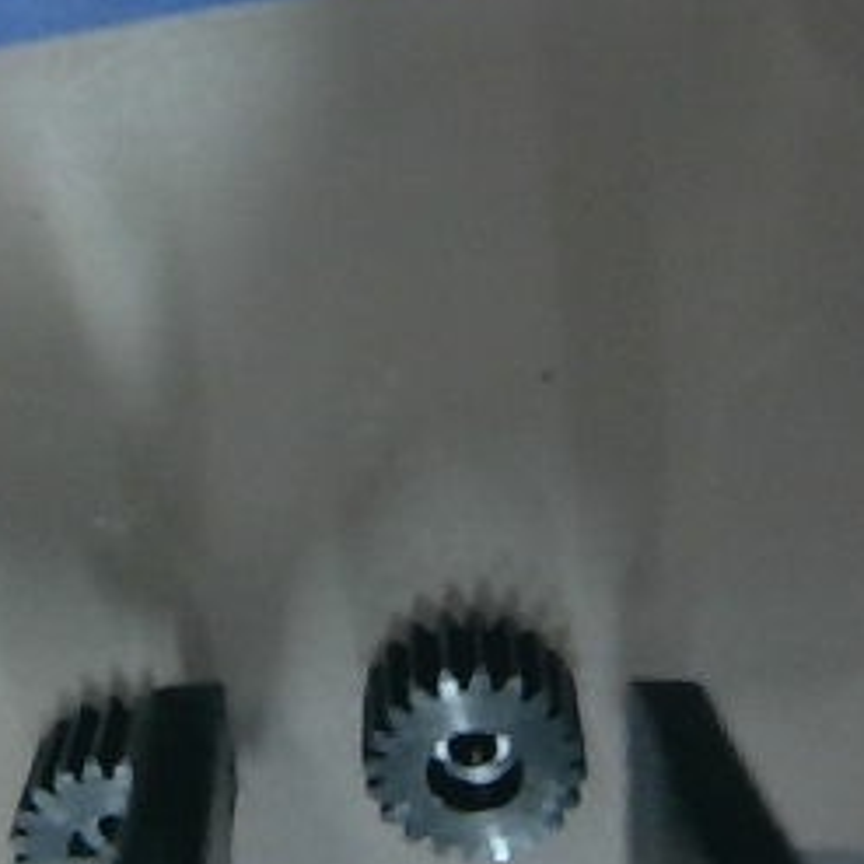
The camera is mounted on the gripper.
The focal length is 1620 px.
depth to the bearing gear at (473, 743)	0.161 metres
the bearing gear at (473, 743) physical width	0.021 metres
